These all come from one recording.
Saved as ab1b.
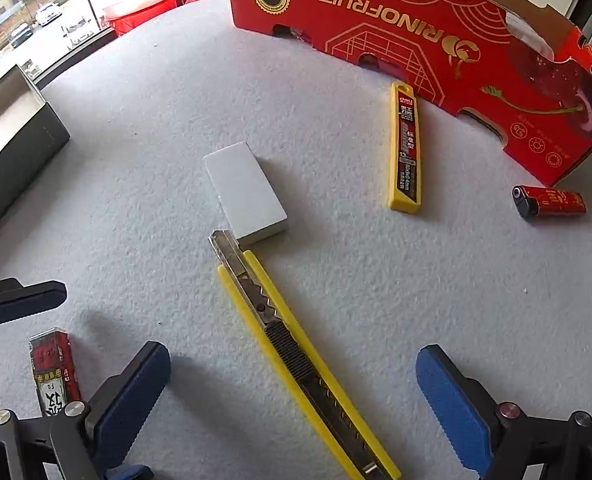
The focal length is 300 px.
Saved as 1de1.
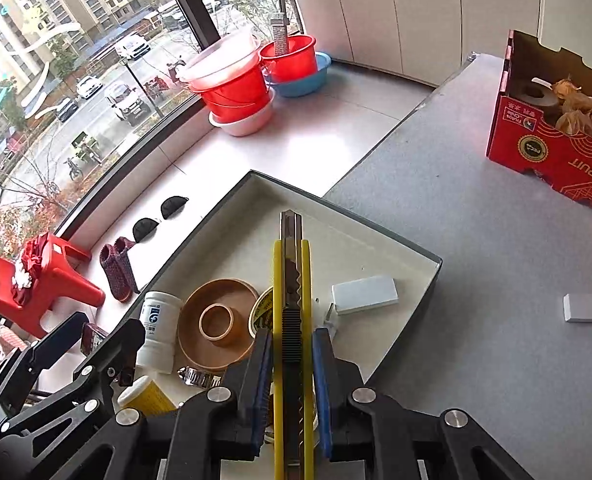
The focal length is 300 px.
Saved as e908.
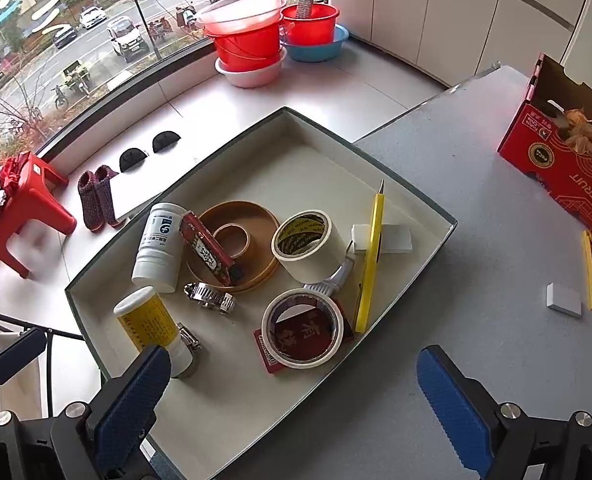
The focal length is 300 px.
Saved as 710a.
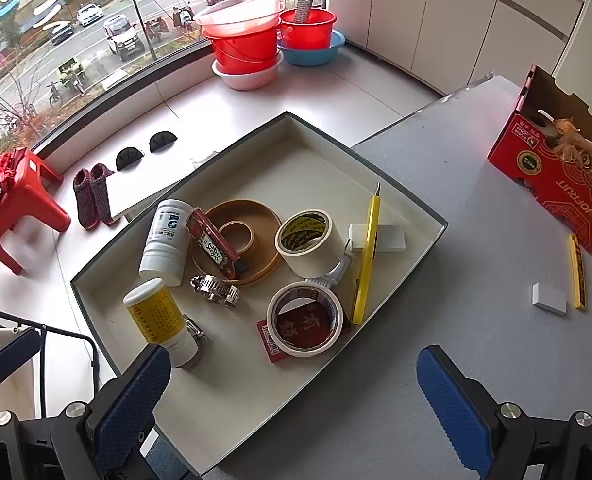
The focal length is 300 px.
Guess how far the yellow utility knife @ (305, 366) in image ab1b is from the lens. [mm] Estimated at 101 mm.
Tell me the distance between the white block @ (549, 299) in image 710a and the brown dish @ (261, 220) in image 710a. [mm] Approximately 309 mm.
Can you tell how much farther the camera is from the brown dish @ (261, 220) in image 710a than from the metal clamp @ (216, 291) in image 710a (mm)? It's 55 mm deeper.
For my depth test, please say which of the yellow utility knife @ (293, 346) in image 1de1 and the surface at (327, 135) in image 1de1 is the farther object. The surface at (327, 135) in image 1de1 is the more distant one.
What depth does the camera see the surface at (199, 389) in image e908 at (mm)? The surface at (199, 389) in image e908 sits about 203 mm away.
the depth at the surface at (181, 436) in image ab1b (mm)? It's 94 mm away.
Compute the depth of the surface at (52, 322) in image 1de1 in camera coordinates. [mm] Roughly 1114 mm from the viewpoint.
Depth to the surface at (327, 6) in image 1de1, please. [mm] About 1109 mm from the camera.
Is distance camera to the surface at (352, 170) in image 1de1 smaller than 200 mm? No.
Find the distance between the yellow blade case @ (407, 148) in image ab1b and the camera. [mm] I'd say 143 mm.
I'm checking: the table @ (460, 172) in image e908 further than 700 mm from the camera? No.
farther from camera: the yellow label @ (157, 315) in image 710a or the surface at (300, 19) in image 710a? The surface at (300, 19) in image 710a is farther.
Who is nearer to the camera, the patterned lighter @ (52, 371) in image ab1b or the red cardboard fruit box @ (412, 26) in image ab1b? The patterned lighter is nearer.
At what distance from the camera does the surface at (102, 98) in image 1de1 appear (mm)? Maybe 1094 mm.
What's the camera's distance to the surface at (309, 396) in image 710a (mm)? 212 mm from the camera.
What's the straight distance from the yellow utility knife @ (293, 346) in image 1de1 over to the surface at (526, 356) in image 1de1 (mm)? I'd say 200 mm.
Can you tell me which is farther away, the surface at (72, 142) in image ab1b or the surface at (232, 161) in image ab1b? Farther: the surface at (72, 142) in image ab1b
